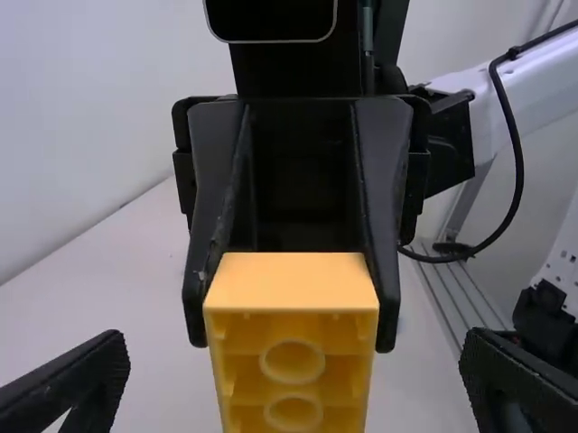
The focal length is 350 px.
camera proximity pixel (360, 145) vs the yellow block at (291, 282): the yellow block at (291, 282)
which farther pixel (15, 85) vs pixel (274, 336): pixel (15, 85)
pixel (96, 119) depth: 598mm
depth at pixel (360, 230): 80mm
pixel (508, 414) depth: 81mm
